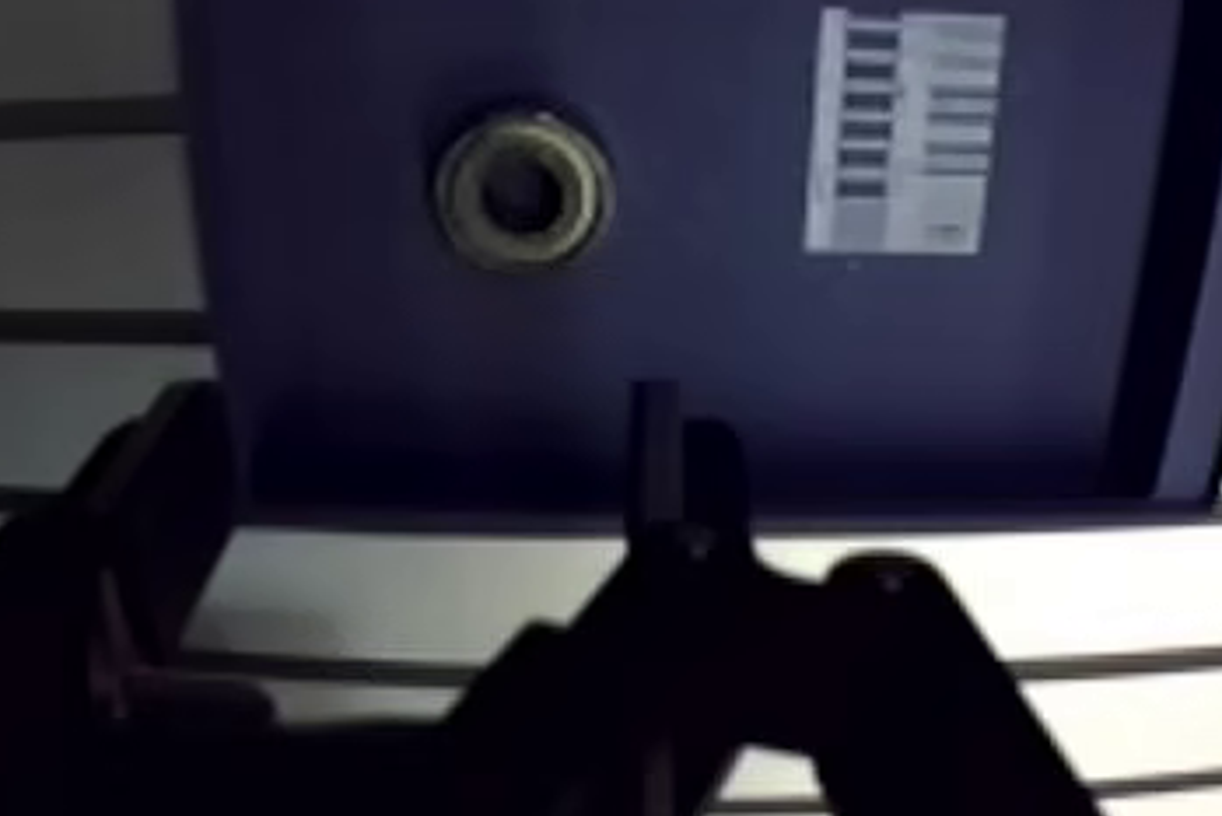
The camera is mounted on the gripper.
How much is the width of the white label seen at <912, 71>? 36 millimetres
